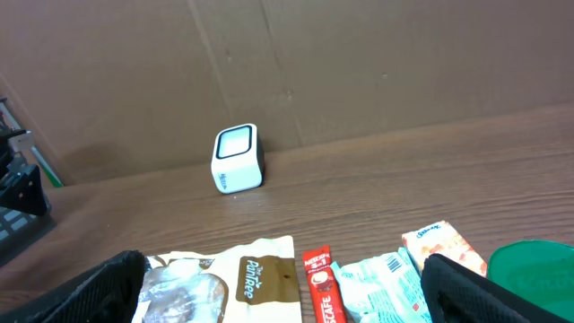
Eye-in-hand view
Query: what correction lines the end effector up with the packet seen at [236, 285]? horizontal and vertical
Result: Left by 5.2 cm, down by 17.7 cm
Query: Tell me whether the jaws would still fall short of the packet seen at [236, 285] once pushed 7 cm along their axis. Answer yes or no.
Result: Yes
